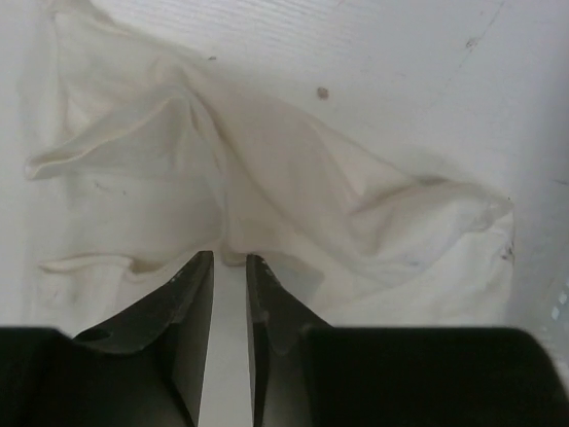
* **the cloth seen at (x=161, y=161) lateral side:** Left.
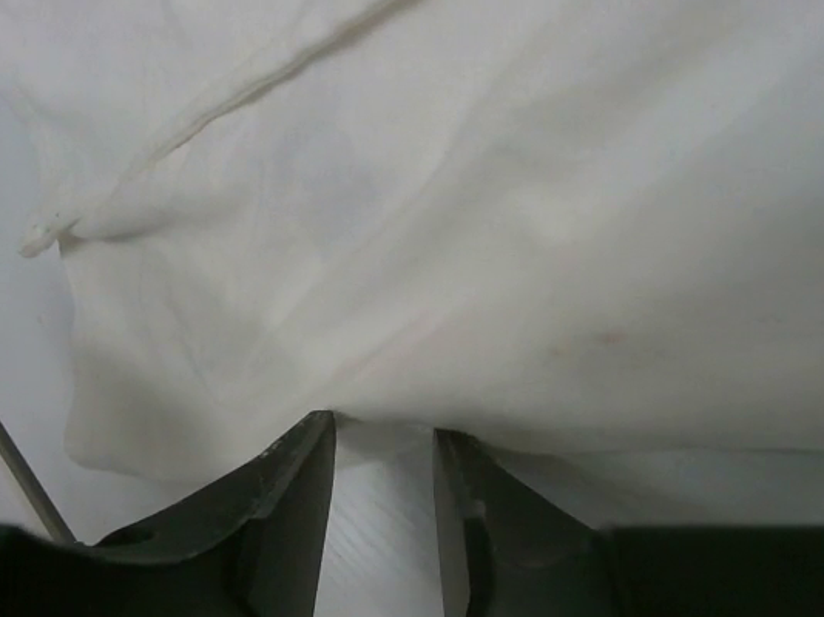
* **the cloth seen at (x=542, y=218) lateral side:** Right.
